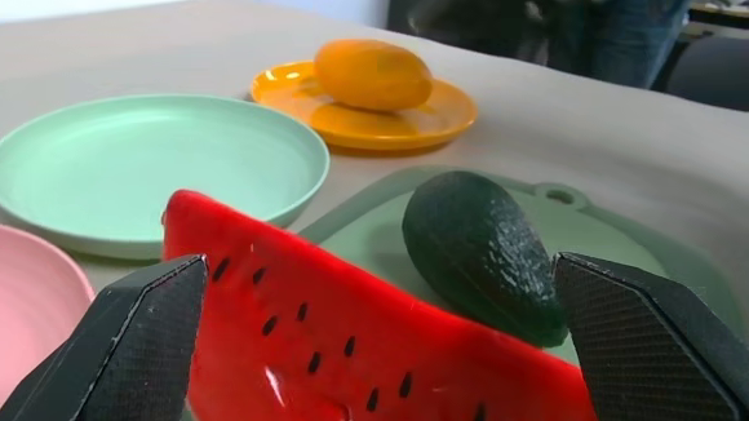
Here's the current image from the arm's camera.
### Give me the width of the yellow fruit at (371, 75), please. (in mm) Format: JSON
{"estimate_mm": 56}

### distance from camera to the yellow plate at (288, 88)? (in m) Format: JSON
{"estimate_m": 0.468}

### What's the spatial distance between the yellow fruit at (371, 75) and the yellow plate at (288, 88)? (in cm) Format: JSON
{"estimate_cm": 9.3}

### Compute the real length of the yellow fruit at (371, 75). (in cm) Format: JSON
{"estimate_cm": 9.5}

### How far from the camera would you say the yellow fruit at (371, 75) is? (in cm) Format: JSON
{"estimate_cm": 40.8}

